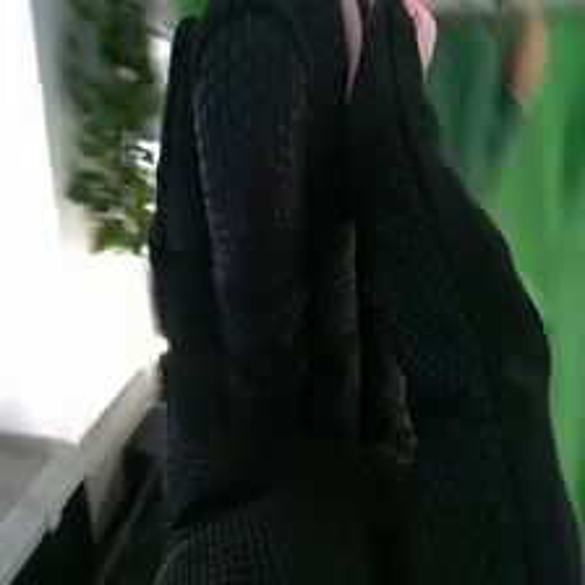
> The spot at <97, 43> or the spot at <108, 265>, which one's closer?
the spot at <97, 43>
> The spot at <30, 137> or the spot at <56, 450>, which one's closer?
the spot at <30, 137>
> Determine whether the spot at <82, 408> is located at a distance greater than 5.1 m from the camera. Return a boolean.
false
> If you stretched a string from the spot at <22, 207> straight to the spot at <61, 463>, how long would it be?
1.18 m
